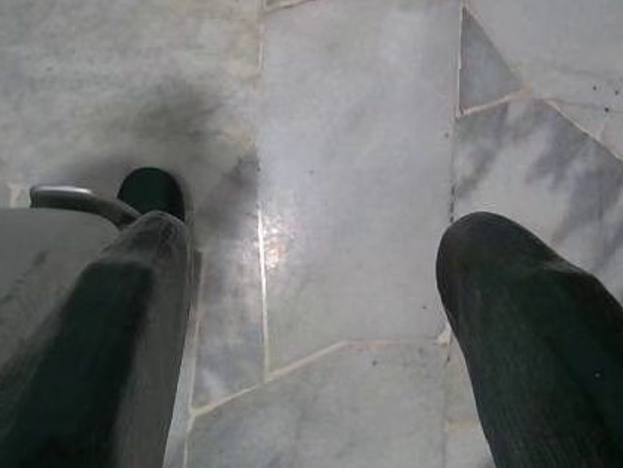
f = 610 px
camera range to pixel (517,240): 9.0 centimeters
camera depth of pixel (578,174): 68.3 centimeters
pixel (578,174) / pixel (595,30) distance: 15.7 centimeters
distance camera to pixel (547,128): 67.3 centimeters
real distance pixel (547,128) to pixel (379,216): 20.8 centimeters
